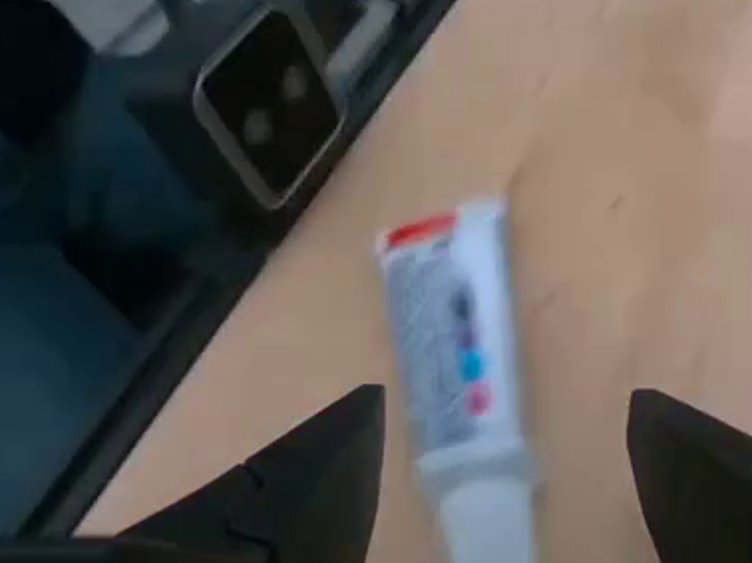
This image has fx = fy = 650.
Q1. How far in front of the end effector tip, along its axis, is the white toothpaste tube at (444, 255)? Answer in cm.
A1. 5.7

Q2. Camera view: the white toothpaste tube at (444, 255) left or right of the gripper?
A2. left

